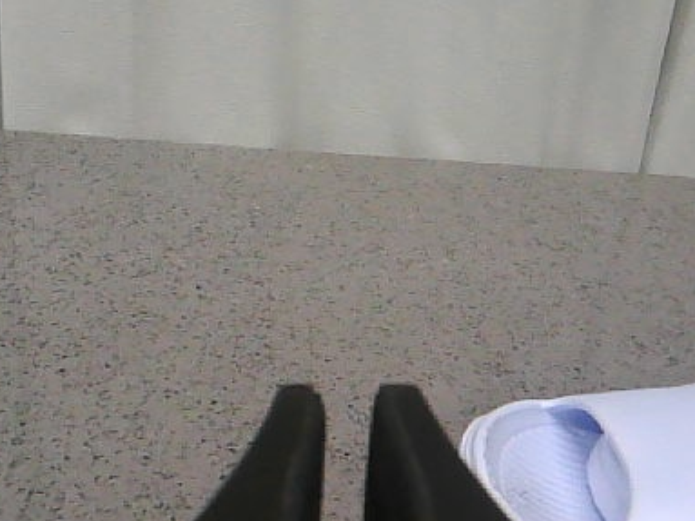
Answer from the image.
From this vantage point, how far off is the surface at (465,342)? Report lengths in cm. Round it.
Estimated at 43cm.
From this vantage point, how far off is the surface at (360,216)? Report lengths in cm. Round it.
Estimated at 53cm.
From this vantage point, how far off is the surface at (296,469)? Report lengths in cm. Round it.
Estimated at 9cm.
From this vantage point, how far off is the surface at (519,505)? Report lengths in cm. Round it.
Estimated at 29cm.
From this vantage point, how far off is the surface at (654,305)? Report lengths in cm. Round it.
Estimated at 48cm.
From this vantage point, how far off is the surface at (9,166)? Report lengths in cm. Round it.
Estimated at 54cm.
